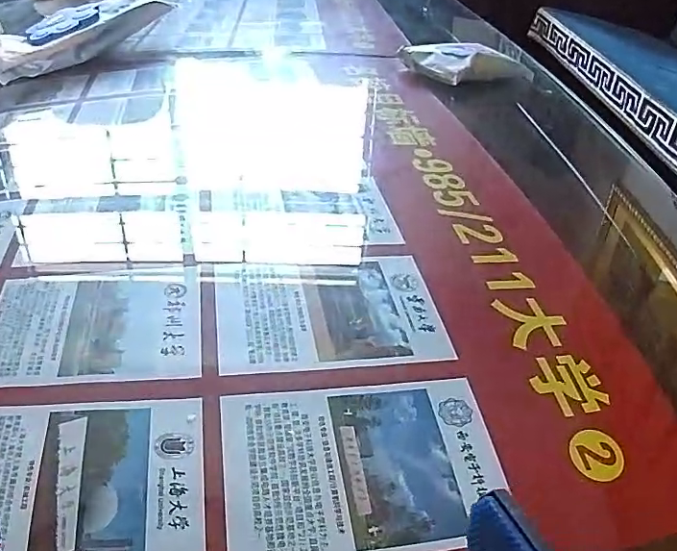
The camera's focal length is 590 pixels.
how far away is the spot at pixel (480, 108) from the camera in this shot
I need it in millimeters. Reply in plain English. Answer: About 484 millimeters from the camera.
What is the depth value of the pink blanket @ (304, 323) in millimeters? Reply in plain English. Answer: There isn't a pink blanket in this view.
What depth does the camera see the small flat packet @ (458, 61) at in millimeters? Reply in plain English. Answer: The depth is 518 millimeters.
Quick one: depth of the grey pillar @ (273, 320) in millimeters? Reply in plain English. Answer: There isn't a grey pillar in this view.
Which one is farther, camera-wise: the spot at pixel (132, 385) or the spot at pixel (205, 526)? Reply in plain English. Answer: The spot at pixel (132, 385), by depth.
